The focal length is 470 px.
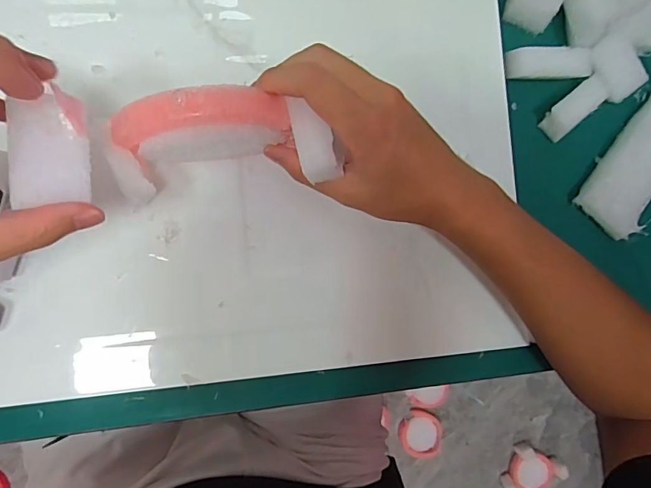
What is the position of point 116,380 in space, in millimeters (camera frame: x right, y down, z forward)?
(-141, 92, 314)

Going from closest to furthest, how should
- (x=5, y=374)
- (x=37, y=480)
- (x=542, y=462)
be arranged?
1. (x=5, y=374)
2. (x=37, y=480)
3. (x=542, y=462)

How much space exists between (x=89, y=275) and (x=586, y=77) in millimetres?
392

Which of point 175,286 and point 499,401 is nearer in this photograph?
point 175,286

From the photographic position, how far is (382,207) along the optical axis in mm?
291

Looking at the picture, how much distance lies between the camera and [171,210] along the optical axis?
32.6 centimetres

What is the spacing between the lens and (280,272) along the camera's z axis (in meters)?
0.34

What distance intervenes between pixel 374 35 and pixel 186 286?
9.22 inches

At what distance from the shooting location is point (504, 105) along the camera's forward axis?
14.51 inches

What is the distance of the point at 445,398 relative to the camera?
3.826 feet

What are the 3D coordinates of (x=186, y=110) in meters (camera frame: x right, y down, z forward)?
(-0.070, -0.068, 0.237)

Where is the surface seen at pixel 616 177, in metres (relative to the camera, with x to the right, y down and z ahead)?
(0.225, -0.051, 0.365)

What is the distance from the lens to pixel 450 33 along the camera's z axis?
1.202ft

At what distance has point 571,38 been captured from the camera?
0.38 metres

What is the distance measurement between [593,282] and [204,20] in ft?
1.06

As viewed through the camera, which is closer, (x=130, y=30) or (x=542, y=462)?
(x=130, y=30)

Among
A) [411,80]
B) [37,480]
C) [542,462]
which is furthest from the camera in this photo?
[542,462]

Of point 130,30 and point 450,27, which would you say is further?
point 450,27

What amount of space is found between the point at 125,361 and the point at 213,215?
0.379 ft

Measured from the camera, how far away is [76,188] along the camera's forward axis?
216mm

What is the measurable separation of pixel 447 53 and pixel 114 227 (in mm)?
279

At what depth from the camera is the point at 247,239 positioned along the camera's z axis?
0.34 m

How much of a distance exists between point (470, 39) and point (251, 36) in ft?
0.55
